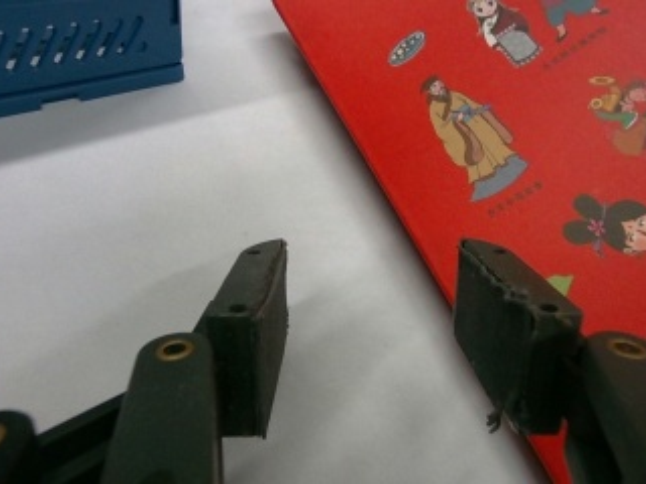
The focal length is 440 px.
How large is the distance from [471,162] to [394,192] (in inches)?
1.08

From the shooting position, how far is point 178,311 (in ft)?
0.376

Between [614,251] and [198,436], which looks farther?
[614,251]

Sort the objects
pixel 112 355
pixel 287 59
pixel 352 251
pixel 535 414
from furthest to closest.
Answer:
pixel 287 59, pixel 352 251, pixel 112 355, pixel 535 414

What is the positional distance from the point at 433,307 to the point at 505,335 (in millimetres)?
56

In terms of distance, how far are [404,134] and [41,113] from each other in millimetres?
120

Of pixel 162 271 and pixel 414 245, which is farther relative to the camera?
pixel 414 245

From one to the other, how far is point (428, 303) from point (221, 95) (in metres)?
0.109

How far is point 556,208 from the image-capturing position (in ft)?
0.432

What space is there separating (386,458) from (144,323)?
2.69 inches

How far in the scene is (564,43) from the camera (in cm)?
14.9

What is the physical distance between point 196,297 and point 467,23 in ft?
0.455

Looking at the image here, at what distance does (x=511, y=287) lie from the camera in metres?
0.077

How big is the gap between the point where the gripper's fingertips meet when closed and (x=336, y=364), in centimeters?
2.7

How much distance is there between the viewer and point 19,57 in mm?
132

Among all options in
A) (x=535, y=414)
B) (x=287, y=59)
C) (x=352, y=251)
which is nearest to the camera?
(x=535, y=414)

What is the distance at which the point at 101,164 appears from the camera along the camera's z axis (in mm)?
137

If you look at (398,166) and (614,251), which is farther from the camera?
(398,166)

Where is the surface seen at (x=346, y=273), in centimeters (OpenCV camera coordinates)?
(0.7, 1.0, 13.3)

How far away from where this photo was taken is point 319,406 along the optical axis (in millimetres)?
108

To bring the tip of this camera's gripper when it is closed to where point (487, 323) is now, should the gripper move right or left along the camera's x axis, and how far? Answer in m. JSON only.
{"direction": "right", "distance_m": 0.018}

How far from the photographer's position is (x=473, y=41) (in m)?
0.159

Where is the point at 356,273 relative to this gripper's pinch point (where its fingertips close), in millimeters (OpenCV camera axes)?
(-3, 2, 21)

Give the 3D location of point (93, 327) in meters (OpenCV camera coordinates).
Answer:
(-0.056, 0.021, 0.108)

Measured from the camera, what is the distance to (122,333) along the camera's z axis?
109 mm

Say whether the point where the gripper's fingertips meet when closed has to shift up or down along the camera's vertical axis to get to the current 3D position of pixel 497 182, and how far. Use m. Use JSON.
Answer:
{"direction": "up", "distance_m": 0.027}

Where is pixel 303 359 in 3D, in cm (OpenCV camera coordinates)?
(-0.5, 3.1, 11.4)
